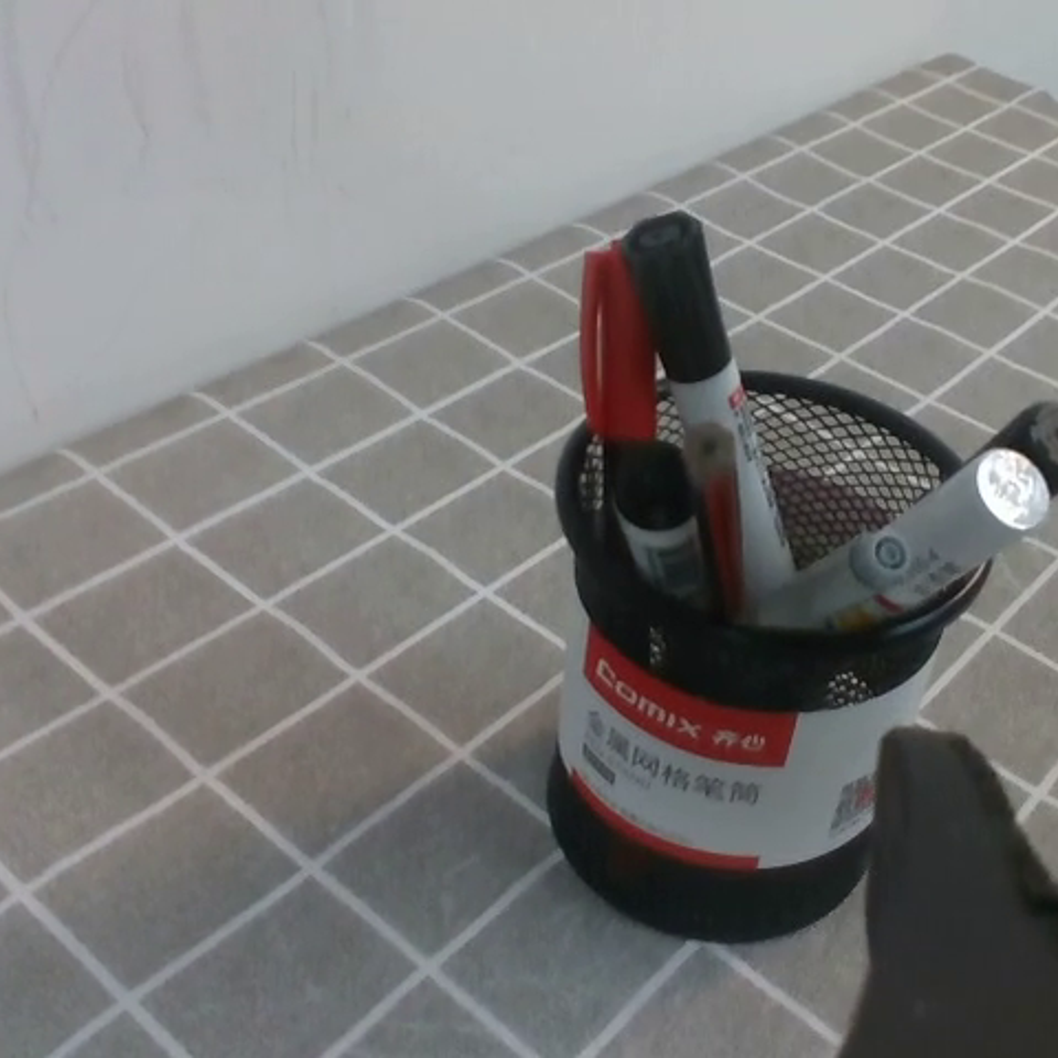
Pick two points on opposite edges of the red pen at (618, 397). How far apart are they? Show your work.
True size ≈ 1.5 cm
Edges: (585, 397), (655, 397)
Apparent size = 655 - 585 = 70 px
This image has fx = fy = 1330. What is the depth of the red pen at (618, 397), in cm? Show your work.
Depth = focal length × true size / apparent size = 1330 × 1.5 / 70 = 28.5 cm
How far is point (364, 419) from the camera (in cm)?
44.2
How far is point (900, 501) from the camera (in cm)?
29.2
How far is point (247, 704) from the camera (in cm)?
34.5
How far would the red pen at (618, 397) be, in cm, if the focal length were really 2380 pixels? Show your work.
Depth = focal length × true size / apparent size = 2380 × 1.5 / 70 = 51.0 cm
